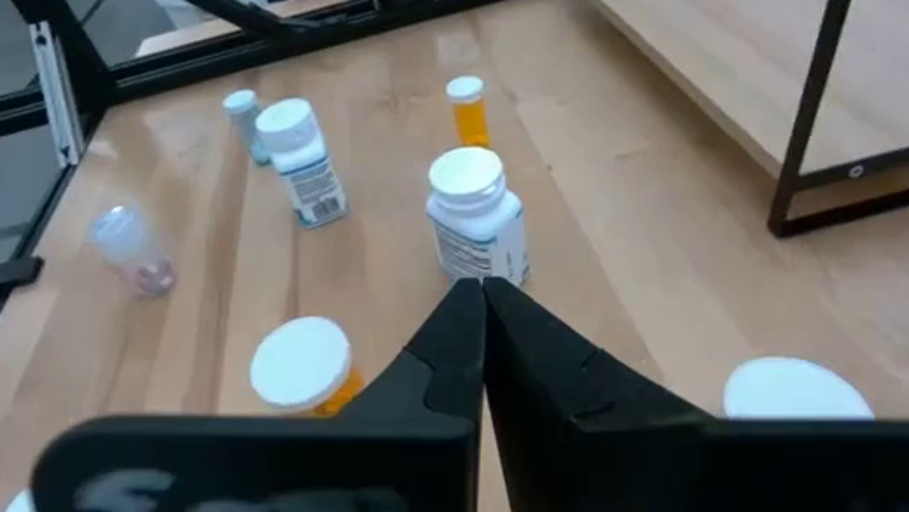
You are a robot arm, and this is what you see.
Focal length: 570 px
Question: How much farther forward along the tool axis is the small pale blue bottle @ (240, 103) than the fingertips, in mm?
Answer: 355 millimetres

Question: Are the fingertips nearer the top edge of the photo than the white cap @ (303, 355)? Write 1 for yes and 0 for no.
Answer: 1

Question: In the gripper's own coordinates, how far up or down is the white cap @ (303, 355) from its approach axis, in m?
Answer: Down: 0.095 metres

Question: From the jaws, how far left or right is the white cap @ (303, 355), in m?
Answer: Left: 0.064 metres

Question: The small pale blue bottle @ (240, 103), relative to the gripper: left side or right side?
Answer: Left

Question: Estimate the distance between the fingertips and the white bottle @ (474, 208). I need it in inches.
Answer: 7.0 inches

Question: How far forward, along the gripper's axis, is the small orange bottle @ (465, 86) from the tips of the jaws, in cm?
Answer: 30.6 centimetres

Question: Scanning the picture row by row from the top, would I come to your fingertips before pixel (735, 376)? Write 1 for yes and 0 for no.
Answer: 1

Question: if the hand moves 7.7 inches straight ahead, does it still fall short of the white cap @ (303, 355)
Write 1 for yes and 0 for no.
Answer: 0

